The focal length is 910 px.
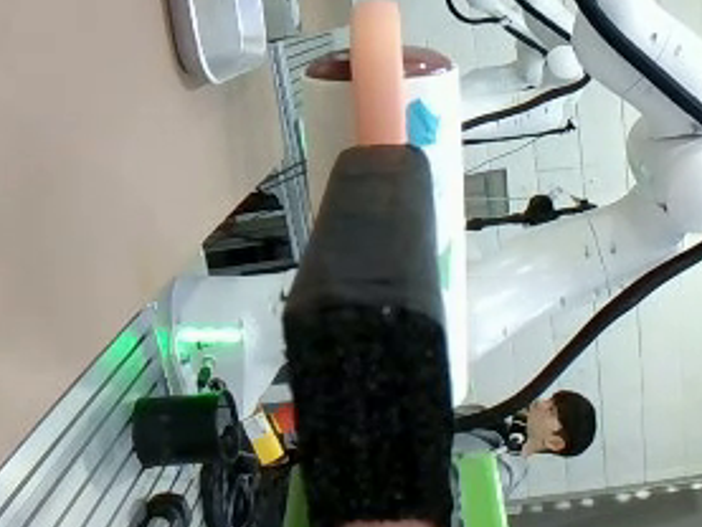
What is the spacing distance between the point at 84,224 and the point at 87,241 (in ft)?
0.04

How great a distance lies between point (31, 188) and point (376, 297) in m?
0.47

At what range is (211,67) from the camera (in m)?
0.90

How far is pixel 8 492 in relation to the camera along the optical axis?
68.6 centimetres

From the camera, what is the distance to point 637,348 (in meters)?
4.21

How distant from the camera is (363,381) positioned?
0.314 ft

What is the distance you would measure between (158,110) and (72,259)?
237 millimetres

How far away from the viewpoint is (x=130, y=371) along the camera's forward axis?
99.7 cm

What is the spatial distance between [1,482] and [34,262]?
0.26 metres

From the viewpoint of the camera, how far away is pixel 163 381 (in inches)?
42.66

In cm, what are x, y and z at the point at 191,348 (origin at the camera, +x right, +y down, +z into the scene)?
(-19.5, 10.3, 109.8)

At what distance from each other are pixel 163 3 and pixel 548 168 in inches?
122.57

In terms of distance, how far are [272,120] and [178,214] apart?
469 mm

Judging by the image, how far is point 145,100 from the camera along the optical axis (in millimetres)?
733

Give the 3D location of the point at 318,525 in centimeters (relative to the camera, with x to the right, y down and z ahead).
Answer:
(-0.4, 3.1, 10.4)

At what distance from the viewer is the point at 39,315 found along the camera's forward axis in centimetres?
51.3

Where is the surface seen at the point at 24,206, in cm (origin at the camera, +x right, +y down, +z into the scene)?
(-19.1, -3.4, 51.1)

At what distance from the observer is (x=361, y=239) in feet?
0.36
